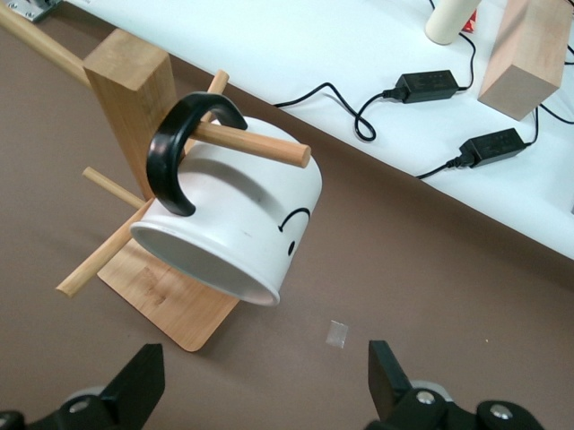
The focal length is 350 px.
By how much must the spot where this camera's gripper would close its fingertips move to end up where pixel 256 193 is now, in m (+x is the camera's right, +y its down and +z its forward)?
(-0.007, -0.075, 0.016)

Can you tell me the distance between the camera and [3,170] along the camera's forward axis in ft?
1.457

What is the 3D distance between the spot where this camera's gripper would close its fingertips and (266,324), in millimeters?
278

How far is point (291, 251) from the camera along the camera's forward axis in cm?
19.9

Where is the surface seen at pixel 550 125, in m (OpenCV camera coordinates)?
(0.519, -0.186, 0.687)

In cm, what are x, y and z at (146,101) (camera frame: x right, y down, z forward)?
(-6.0, -5.0, 14.6)

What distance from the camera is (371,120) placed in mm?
606

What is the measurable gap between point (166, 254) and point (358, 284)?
0.314m

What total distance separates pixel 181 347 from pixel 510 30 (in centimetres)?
82.2

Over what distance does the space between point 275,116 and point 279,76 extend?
96mm

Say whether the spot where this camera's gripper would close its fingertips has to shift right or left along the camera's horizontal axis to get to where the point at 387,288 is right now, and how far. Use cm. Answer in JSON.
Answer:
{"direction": "right", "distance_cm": 14.5}

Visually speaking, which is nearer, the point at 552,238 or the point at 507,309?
the point at 507,309

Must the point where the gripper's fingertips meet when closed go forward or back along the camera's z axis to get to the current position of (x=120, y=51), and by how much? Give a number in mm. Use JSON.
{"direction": "back", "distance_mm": 22}

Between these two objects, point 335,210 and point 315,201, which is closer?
point 315,201

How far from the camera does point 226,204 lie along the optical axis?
173mm

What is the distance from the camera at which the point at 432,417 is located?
0.095 m

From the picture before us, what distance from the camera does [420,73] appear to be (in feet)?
2.085

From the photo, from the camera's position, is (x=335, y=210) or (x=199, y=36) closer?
(x=335, y=210)

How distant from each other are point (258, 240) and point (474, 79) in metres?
0.711

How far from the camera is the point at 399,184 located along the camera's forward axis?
0.550m

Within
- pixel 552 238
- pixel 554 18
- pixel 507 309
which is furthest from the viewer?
pixel 554 18

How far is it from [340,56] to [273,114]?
0.663 ft

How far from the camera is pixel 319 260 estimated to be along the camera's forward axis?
0.478 meters

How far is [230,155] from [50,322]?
35.0 cm

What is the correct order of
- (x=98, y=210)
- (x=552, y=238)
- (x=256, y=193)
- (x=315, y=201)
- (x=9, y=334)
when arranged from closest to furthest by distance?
(x=256, y=193) → (x=315, y=201) → (x=9, y=334) → (x=98, y=210) → (x=552, y=238)

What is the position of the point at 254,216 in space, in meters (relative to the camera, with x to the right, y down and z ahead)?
(-0.018, -0.001, 0.176)

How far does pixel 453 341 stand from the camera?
0.469 meters
